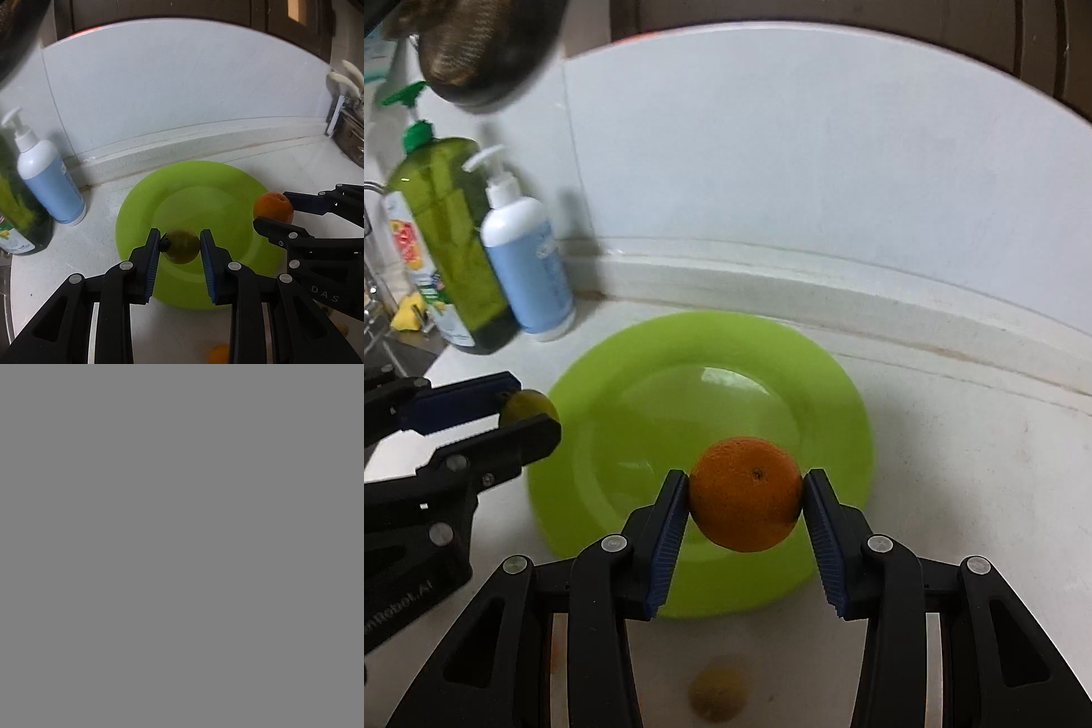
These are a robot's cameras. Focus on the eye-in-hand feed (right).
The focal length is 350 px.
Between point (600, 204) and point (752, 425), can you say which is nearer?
point (752, 425)

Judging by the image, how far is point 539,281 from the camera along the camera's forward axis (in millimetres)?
257

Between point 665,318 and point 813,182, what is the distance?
0.518 feet

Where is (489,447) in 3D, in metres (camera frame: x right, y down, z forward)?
(-0.079, 0.026, 0.091)

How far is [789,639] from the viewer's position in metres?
0.133

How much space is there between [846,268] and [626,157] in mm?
206

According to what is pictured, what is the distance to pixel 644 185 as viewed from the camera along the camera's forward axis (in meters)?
0.260

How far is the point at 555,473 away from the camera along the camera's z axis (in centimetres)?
18.9

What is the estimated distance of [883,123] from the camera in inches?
6.83

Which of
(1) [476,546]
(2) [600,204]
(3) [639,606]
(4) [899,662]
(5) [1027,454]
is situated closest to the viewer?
(4) [899,662]

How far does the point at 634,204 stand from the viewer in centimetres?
27.6

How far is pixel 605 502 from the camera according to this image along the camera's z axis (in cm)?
18.6

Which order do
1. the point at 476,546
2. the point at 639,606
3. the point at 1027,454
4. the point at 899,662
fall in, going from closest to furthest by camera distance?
the point at 899,662 → the point at 639,606 → the point at 476,546 → the point at 1027,454

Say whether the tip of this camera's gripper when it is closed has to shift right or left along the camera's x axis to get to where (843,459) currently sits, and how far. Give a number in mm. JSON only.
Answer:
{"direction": "right", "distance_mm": 59}

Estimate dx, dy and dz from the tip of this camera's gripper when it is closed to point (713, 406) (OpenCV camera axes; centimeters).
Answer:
(-1.7, -1.6, 10.8)

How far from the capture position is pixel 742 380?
24.9cm

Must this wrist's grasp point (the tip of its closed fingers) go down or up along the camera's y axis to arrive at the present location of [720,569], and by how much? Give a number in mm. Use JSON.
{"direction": "down", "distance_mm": 59}

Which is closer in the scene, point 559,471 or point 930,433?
point 559,471

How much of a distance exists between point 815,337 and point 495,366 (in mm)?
303

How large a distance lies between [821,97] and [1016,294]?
0.225 metres

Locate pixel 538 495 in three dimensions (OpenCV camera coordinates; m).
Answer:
(-0.116, 0.077, 0.175)

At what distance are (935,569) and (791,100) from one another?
261 millimetres

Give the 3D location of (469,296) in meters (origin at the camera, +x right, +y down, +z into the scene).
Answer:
(-0.240, -0.067, 0.249)

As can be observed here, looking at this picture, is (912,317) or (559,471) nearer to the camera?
(559,471)

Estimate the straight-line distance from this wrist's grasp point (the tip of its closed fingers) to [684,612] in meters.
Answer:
0.078

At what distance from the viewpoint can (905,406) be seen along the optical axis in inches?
9.14

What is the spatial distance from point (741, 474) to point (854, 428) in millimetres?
120
